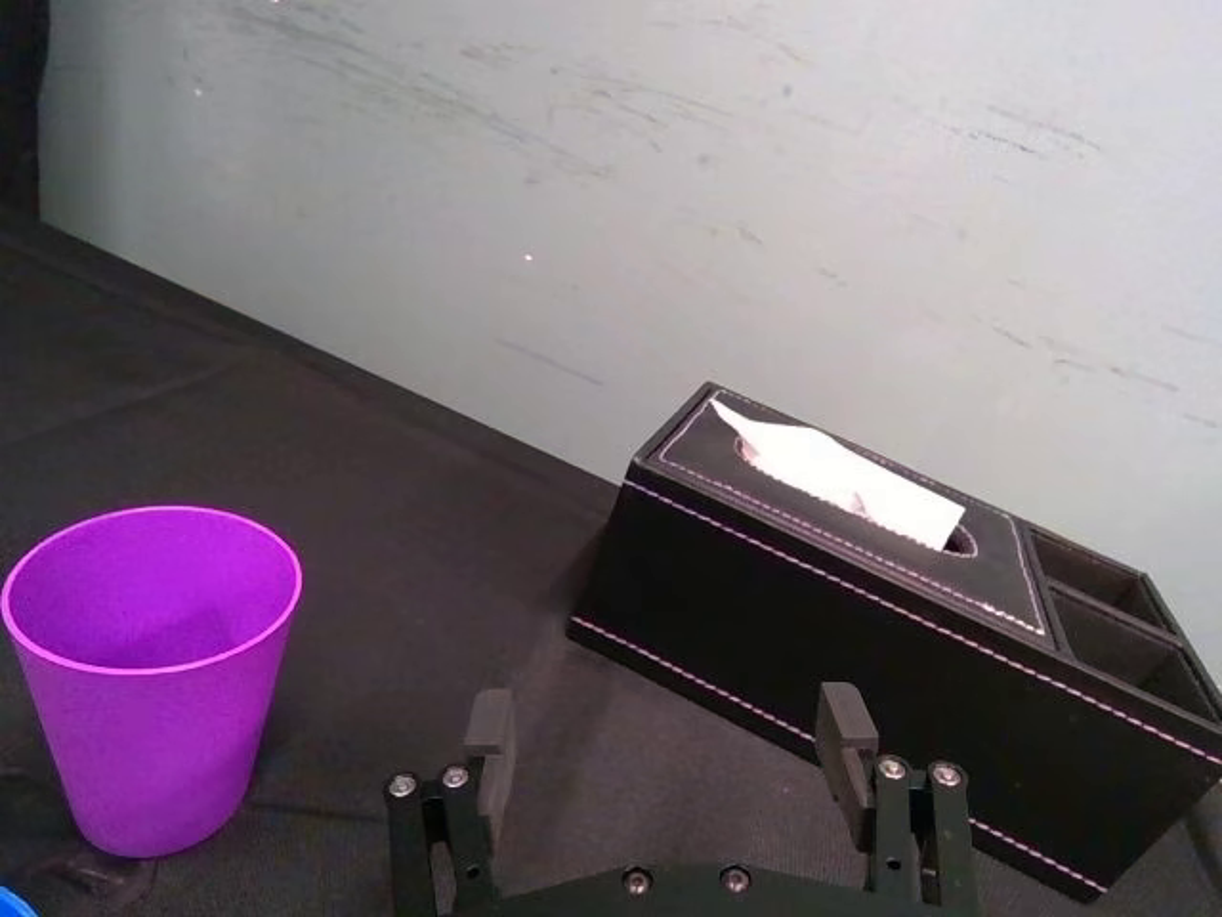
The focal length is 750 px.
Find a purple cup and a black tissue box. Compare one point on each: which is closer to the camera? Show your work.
Purple cup: at (146, 616), depth ≈ 21.8 cm
Black tissue box: at (1012, 654), depth ≈ 27.0 cm
Depths: 21.8 < 27.0
Closer: purple cup
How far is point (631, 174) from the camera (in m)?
0.658
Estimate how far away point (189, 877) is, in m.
0.207
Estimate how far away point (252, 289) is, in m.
0.840
